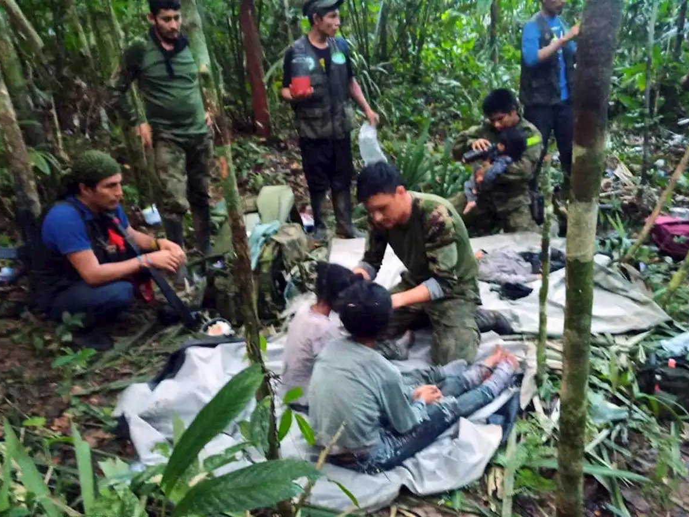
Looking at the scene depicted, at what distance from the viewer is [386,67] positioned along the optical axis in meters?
8.41

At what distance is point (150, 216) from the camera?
5151 millimetres

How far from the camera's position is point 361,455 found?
258 centimetres

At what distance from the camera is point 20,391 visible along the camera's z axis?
3.12 metres

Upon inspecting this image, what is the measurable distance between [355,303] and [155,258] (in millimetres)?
1516

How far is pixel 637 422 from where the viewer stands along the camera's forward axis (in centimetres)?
292

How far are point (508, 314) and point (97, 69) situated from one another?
14.4ft

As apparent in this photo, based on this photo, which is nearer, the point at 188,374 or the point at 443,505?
the point at 443,505

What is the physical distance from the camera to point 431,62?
863 cm

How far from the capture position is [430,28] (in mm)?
8856

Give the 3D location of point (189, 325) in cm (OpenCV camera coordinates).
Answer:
(-96, 41, 373)

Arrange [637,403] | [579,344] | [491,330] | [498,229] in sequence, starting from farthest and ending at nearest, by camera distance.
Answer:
[498,229] → [491,330] → [637,403] → [579,344]

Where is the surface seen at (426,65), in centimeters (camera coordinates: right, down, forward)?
(117, -275, 865)

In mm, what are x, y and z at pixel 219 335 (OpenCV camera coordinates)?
(-743, 456, 3609)

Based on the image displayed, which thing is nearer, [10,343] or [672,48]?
[10,343]

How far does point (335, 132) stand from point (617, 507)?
325 cm

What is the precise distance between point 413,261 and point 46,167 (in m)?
2.59

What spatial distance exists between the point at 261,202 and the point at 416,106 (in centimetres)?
372

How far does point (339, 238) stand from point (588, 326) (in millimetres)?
3420

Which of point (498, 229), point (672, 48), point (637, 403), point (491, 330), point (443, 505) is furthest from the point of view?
point (672, 48)

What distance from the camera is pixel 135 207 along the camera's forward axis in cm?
553

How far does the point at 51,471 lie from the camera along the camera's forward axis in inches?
97.6

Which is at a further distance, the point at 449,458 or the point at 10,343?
the point at 10,343
